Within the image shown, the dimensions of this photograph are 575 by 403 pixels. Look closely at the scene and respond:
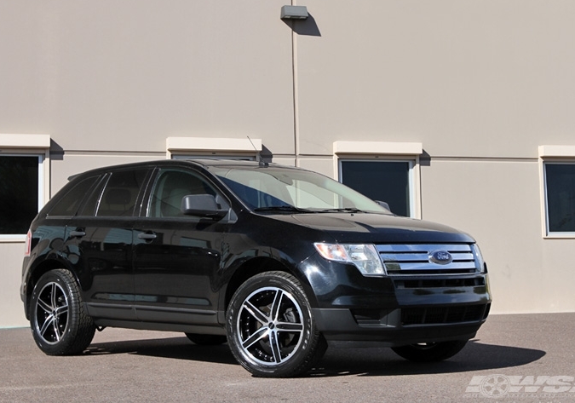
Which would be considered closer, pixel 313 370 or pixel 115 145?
pixel 313 370

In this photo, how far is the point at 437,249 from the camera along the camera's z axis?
711cm

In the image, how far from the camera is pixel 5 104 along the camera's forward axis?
12.7m

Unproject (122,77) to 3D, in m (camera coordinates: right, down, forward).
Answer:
(-2.30, -1.72, 13.06)

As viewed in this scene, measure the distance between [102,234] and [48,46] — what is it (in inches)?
212

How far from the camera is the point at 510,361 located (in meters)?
7.73

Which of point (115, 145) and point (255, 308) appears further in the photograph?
point (115, 145)

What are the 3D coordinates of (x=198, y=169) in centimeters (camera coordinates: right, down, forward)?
(-77, -27, 808)

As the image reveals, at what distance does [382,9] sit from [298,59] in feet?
5.09

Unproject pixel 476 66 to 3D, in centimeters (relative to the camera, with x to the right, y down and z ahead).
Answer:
(289, -206, 1440)

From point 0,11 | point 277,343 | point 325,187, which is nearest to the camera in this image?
point 277,343

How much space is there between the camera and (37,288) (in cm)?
894

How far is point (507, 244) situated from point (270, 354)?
26.3 ft

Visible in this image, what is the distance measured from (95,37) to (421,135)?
4949 mm

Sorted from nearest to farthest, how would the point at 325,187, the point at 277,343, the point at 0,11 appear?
the point at 277,343 < the point at 325,187 < the point at 0,11

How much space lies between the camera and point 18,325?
40.9 ft

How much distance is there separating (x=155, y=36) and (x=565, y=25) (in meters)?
6.43

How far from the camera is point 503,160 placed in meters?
14.3

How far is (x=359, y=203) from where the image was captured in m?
8.50

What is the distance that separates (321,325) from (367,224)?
0.92 m

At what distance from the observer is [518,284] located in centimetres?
1411

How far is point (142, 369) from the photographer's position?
7618 mm

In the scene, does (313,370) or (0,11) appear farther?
(0,11)
